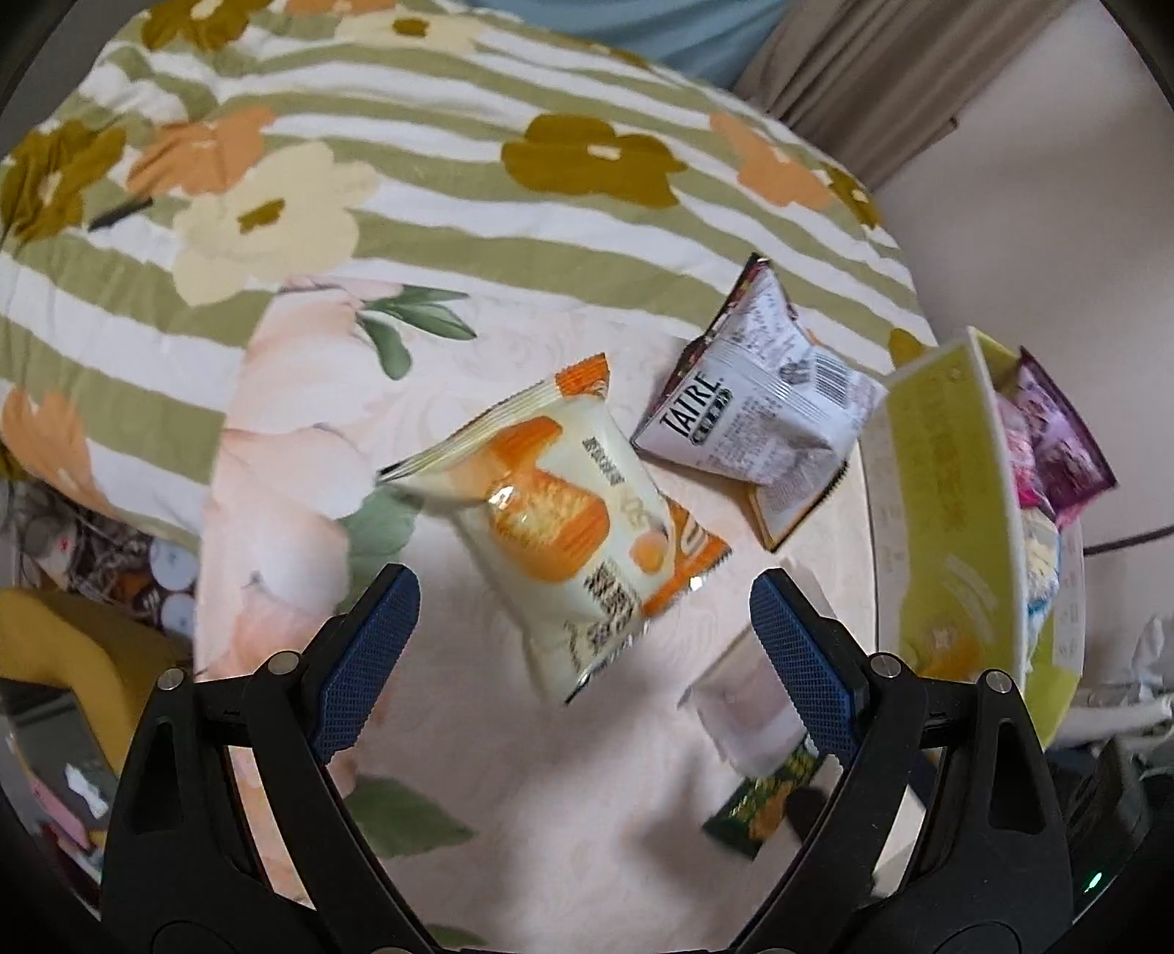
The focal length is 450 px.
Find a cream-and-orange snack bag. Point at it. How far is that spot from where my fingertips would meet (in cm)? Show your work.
Where the fingertips would meet: at (587, 569), depth ≈ 13.1 cm
Cream-and-orange snack bag: at (558, 514), depth ≈ 15.1 cm
Forward = object depth - fingertip depth = 15.1 - 13.1 = 2.0 cm
Right of the fingertips ≈ -1.0 cm
Down from the fingertips ≈ -1.4 cm
Straight-line distance = sqrt(forward^2 + right^2 + down^2) = sqrt(2.0^2 + (-1.0)^2 + (-1.4)^2) = 2.6 cm
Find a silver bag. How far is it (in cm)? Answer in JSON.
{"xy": [764, 412], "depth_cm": 18.9}
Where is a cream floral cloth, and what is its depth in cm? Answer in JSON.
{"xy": [309, 470], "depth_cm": 17.0}
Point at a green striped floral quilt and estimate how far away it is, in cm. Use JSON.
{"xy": [367, 184], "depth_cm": 42.6}
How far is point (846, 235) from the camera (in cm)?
74.8
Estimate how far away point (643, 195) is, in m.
0.545
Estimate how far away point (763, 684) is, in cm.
18.5
